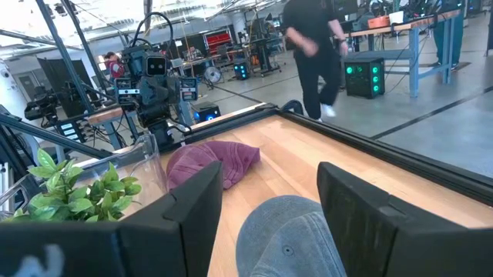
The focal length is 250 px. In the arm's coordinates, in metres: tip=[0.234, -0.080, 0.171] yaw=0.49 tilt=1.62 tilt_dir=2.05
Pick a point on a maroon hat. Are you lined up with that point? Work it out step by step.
Maroon hat: pixel (239, 156)
Spot straight below the gripper: below the image
Offset right in the image ≈ -0.055 m
Offset up in the image ≈ 0.376 m
Image right, in the arm's axes = (cos(yaw), sin(yaw)) = (cos(0.49), sin(0.49)) = (0.882, 0.471)
Image up, in the arm's axes = (-sin(yaw), cos(yaw)) = (-0.471, 0.882)
Move = offset right × image right + offset up × image up = -0.055 × (0.882, 0.471) + 0.376 × (-0.471, 0.882) = (-0.226, 0.306) m
Target = tip + move = (0.234, -0.080) + (-0.226, 0.306) = (0.008, 0.226) m
Distance to move = √((-0.226)² + 0.306²) = 0.380 m
Lined up (within 0.02 m)? 0.380 ≥ 0.02, so no
